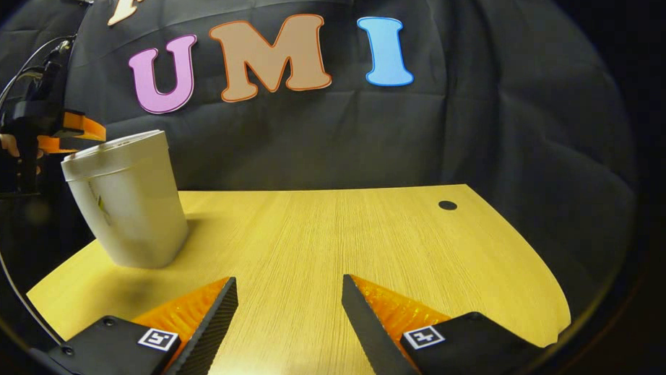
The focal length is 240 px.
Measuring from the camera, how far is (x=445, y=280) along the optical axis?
32.4 cm

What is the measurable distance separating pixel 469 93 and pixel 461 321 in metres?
0.81

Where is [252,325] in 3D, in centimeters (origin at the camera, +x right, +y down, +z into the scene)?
(-9.4, 20.2, 24.6)

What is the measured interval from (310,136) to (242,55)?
355 mm

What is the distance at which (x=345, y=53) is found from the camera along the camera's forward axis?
1.953 feet

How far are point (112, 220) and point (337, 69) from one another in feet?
2.26

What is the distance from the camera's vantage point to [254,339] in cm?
22.4

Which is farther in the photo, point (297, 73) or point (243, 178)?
point (243, 178)

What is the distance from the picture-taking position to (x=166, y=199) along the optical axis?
0.37 m

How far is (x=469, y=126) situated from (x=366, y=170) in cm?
40.6

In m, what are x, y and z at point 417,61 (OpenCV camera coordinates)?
(0.282, -0.432, 0.608)

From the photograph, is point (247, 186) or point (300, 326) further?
point (247, 186)

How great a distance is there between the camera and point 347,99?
0.65 m

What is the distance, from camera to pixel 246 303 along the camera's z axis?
0.28 m

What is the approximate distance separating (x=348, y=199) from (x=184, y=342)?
57.9cm

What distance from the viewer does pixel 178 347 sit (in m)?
0.06

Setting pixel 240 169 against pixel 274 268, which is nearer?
pixel 274 268

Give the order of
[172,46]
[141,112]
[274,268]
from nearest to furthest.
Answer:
[274,268], [172,46], [141,112]

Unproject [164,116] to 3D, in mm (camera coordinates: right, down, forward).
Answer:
(-546, -284, 618)

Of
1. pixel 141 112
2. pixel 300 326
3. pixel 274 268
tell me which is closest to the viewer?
pixel 300 326

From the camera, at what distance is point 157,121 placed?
620 millimetres

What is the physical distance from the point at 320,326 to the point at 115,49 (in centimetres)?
112.1

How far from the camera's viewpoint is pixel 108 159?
0.23 metres
